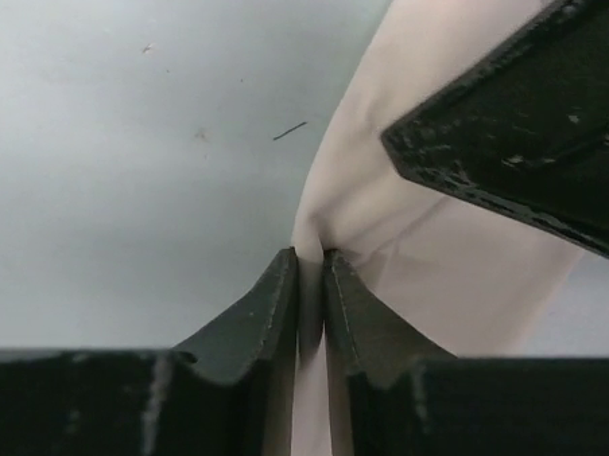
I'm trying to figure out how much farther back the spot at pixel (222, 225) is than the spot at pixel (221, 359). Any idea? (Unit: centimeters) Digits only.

7.0

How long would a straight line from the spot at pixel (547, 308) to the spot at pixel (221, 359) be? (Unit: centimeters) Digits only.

13.9

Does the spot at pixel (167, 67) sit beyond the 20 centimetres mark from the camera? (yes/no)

No

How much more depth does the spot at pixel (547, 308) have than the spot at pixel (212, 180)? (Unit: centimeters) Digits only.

3.7

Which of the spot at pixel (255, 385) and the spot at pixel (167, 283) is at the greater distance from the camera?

spot at pixel (167, 283)

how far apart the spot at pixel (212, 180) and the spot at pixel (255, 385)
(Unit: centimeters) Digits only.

8.3

